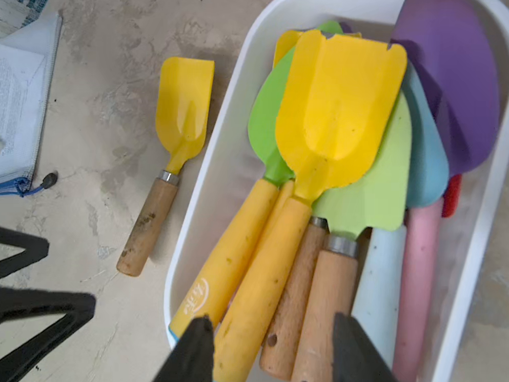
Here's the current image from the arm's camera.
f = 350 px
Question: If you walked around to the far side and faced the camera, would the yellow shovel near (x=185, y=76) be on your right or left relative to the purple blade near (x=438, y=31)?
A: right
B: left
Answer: A

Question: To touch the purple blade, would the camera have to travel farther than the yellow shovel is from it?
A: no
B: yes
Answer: A

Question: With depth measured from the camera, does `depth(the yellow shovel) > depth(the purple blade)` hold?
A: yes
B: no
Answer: A

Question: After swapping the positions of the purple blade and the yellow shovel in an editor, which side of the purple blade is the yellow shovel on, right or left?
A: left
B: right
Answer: B

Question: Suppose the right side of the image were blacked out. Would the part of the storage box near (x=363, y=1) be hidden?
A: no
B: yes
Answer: B

